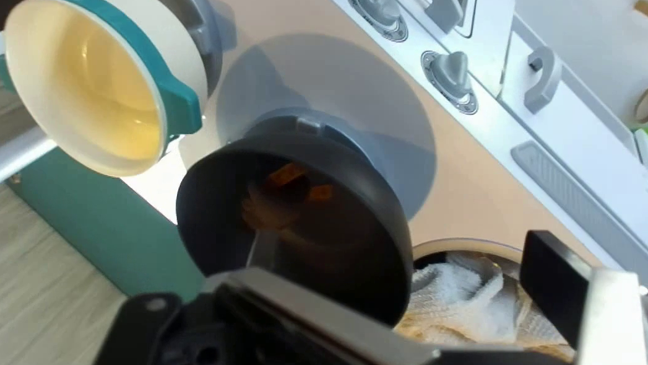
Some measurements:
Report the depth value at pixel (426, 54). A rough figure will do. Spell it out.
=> thirty-three centimetres
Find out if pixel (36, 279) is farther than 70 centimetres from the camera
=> yes
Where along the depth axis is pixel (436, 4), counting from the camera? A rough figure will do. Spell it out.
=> thirty-seven centimetres
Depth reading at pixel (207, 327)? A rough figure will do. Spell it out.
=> eleven centimetres
